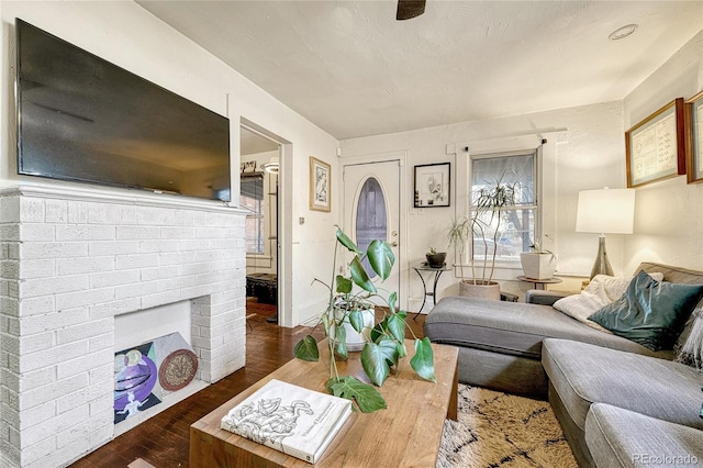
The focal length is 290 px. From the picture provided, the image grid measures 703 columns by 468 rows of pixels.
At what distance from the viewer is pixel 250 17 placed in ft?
5.71

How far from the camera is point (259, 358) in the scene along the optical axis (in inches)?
92.7

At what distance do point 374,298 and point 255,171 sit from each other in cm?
281

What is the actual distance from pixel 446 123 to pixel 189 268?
10.3 ft

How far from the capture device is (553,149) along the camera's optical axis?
9.95ft

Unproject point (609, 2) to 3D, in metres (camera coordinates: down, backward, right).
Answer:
(-1.31, -1.62, 1.46)

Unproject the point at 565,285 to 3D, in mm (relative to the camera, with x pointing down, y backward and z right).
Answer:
(534, -2996, 2233)

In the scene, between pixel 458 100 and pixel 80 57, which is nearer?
pixel 80 57

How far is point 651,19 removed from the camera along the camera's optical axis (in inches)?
68.6

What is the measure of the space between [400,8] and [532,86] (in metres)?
1.95

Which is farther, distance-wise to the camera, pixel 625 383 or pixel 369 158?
pixel 369 158

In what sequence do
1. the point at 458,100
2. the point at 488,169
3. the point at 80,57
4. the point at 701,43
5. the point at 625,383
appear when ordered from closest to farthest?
the point at 625,383 → the point at 80,57 → the point at 701,43 → the point at 458,100 → the point at 488,169

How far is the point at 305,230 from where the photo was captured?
3369 mm

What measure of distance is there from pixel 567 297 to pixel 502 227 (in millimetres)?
1289

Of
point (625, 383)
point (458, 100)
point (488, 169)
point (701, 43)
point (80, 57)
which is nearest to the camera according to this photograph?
point (625, 383)

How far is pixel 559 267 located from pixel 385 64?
267 cm

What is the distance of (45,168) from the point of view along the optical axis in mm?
1247

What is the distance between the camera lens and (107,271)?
141cm

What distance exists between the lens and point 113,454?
1.34 m

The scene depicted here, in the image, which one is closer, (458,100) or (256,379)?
(256,379)

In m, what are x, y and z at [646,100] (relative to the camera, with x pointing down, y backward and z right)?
(-1.11, -2.39, 2.46)

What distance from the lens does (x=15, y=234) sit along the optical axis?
3.76 ft

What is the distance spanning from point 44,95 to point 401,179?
3173 mm
